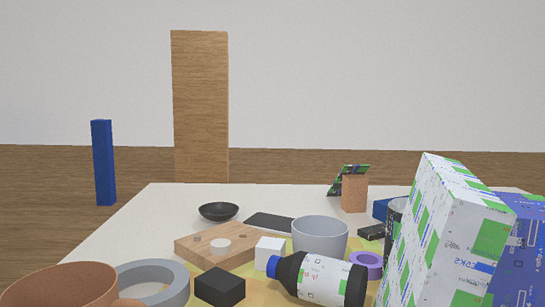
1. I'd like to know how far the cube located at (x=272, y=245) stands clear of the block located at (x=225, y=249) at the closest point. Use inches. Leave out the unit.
0.2
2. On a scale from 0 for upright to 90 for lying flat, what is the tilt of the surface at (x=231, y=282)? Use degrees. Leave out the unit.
89
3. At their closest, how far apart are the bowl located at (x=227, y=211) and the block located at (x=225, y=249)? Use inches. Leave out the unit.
1.2
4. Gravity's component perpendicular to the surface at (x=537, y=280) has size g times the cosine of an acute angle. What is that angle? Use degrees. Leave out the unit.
90
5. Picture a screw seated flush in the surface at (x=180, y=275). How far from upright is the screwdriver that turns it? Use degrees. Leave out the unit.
0
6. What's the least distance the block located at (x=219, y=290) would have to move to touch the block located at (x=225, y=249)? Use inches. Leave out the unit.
0.5
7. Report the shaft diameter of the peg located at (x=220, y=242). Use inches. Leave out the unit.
1.2
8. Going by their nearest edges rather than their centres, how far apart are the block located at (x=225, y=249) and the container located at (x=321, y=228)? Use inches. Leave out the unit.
1.2
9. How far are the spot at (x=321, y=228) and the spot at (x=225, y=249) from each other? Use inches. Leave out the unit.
6.7
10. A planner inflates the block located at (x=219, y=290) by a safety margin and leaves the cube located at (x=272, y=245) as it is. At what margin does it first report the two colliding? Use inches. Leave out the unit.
2.3
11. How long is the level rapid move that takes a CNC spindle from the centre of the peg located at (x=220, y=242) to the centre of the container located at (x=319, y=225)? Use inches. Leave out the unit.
6.0
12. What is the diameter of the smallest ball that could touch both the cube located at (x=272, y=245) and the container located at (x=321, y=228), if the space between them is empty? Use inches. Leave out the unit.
0.4
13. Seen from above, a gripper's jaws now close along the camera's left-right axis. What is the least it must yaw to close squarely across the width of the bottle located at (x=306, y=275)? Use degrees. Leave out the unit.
64
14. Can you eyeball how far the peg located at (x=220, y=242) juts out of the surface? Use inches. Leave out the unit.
0.5
